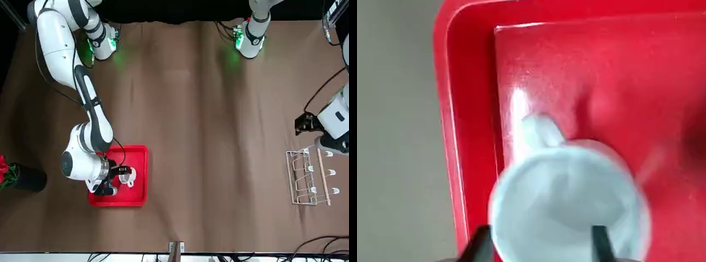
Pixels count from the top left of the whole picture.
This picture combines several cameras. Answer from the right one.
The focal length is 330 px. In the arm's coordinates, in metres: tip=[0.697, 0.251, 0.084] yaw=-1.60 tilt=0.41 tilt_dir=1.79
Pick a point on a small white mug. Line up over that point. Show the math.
Small white mug: at (568, 217)
Spot straight below the gripper: (577, 198)
Gap right in the image: about -0.006 m
Gap up in the image: about -0.012 m
Image right, in the arm's axes = (cos(yaw), sin(yaw)) = (cos(-1.60), sin(-1.60)) = (-0.029, -1.000)
Image up, in the arm's axes = (-sin(yaw), cos(yaw)) = (1.000, -0.029)
Move = gap right * image right + gap up * image up = -0.006 * (-0.029, -1.000) + (-0.012) * (1.000, -0.029) = (-0.012, 0.006) m
Goal = tip + move = (0.697, 0.251) + (-0.012, 0.006) = (0.685, 0.257) m
Length of the move = sqrt((-0.012)^2 + 0.006^2) = 0.013 m
Lined up to begin with (within 0.02 m)? 0.013 < 0.02, so yes
